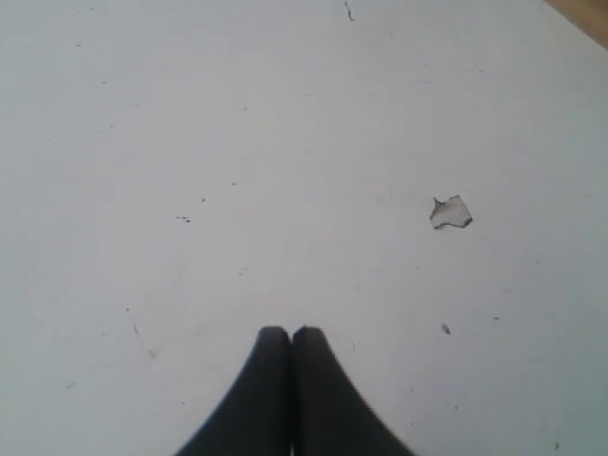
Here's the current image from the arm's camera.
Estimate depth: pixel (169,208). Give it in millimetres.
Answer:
It's 314 millimetres away.
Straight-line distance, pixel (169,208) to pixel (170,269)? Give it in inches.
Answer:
1.7 inches
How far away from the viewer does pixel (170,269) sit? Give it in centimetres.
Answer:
28.7 centimetres.
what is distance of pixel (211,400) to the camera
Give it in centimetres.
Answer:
I'd say 24.1 centimetres.
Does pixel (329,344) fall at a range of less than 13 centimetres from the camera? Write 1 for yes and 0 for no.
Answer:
0
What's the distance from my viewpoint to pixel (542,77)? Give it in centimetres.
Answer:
37.0 centimetres or so.
